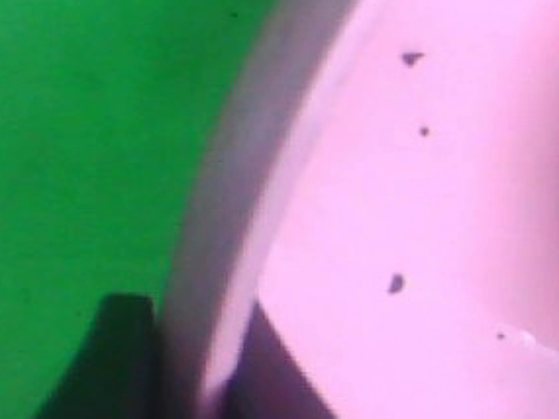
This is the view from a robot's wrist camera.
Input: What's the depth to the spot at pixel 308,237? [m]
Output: Roughly 0.118 metres
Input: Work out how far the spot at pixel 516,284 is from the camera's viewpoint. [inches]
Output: Roughly 5.8 inches
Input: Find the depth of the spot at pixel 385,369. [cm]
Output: Roughly 13.2 centimetres
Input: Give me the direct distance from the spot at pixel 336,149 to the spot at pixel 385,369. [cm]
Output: Roughly 3.2 centimetres
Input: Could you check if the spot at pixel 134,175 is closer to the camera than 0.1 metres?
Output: No
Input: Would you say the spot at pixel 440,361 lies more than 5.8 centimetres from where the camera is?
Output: Yes
